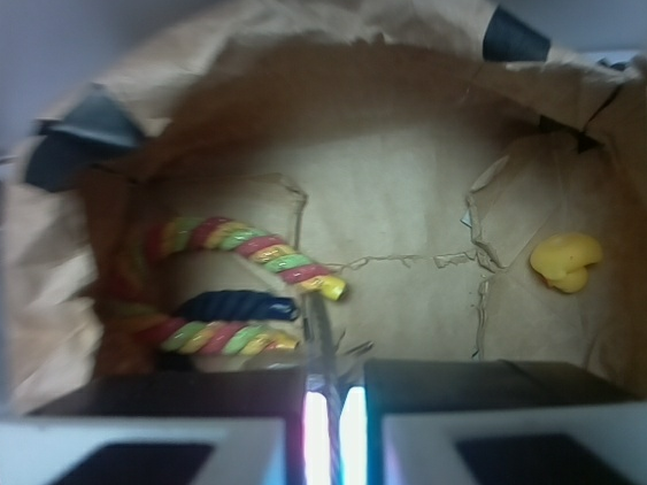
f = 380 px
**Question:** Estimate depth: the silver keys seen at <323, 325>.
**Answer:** 21.3 cm

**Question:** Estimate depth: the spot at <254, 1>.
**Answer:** 12.8 cm

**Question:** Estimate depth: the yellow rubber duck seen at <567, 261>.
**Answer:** 18.3 cm

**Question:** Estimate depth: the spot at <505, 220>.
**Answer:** 21.2 cm

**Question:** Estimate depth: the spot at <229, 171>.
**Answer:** 22.1 cm

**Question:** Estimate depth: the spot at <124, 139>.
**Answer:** 12.7 cm

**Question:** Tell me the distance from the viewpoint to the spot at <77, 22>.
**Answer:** 15.3 cm

